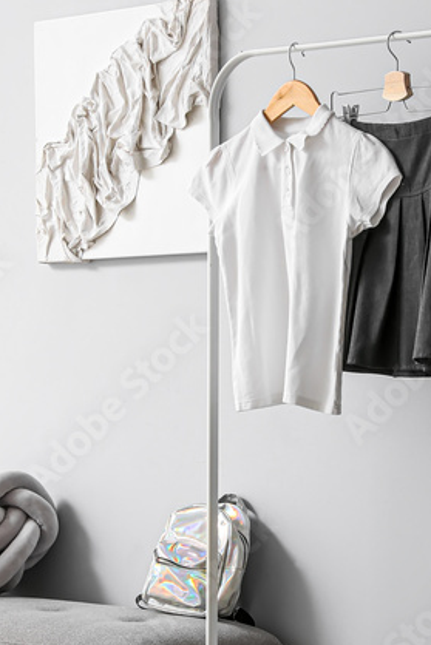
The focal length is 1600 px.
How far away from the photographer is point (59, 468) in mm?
3629

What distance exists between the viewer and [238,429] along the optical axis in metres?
3.34

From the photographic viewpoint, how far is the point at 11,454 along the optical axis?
371 centimetres

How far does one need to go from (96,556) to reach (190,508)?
0.33m

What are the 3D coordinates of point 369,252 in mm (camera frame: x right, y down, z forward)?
(270, -122, 2796)

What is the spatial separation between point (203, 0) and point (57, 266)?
2.27 feet

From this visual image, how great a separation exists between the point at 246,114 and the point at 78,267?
1.82ft

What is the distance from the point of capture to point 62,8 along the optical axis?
3.65 meters

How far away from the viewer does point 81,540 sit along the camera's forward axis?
3580 mm

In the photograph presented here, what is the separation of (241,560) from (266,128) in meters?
0.87

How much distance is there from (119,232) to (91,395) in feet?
1.22

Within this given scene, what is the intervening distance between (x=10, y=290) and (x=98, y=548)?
643 mm

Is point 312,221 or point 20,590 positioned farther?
point 20,590

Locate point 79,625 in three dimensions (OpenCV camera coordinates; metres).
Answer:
(-0.26, 0.58, 3.06)

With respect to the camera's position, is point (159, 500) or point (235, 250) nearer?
point (235, 250)

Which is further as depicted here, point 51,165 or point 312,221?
point 51,165

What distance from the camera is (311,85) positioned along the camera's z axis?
10.6 feet

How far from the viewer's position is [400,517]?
122 inches

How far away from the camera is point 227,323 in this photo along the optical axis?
3.42m

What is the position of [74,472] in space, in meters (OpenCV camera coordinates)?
(-0.32, 0.34, 3.60)

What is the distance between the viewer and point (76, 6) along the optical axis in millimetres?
3634
